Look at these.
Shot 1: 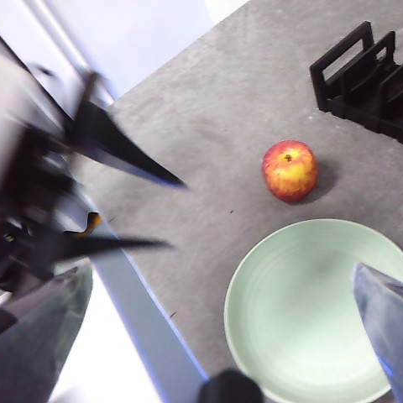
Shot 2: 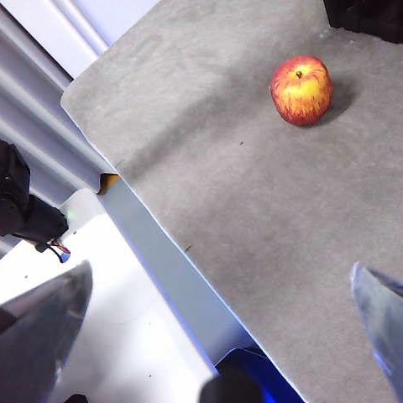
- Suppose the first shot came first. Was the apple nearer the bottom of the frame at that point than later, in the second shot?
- Yes.
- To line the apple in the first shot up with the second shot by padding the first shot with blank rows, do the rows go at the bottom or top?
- Bottom.
